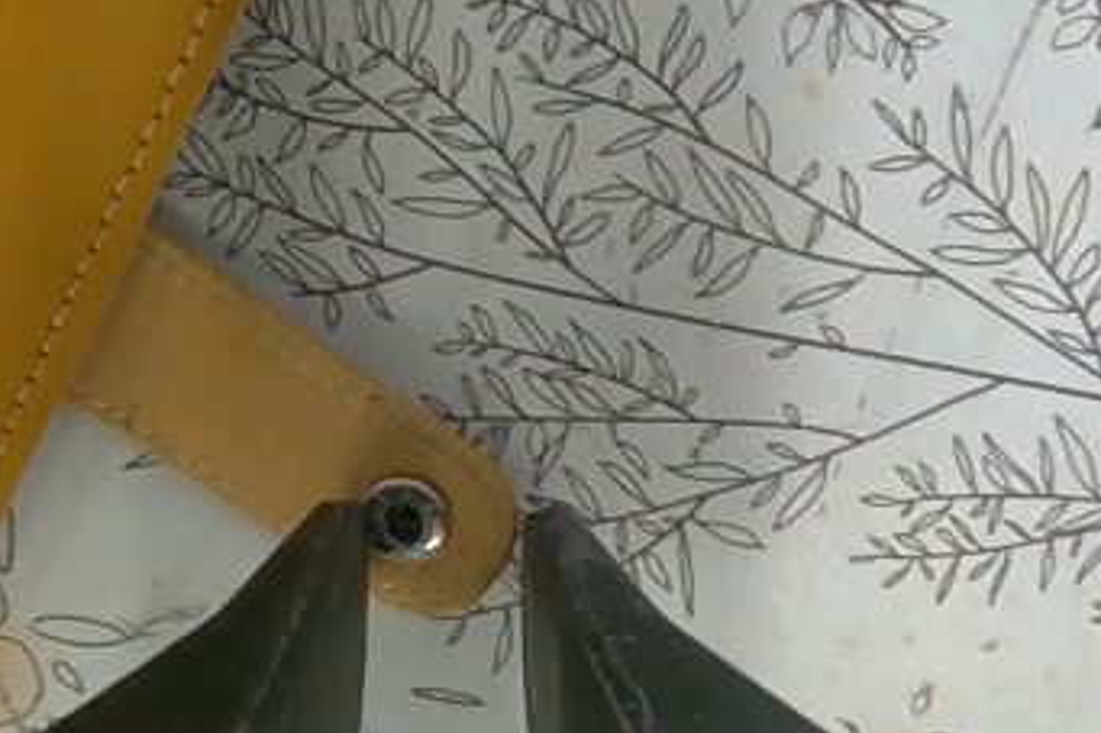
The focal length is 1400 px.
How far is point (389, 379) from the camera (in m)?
0.151
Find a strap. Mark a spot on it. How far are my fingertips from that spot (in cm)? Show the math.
Where the fingertips would meet: at (441, 540), depth ≈ 14.9 cm
Strap: at (211, 376), depth ≈ 14.9 cm
Forward = object depth − fingertip depth = 14.9 − 14.9 = 0.0 cm
Right of the fingertips ≈ -2.5 cm
Down from the fingertips ≈ -1.7 cm
Total distance = √(forward² + right² + down²) = √(0.0² + (-2.5)² + (-1.7)²) = 3.0 cm
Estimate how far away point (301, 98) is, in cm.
14.6
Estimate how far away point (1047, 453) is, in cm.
15.0
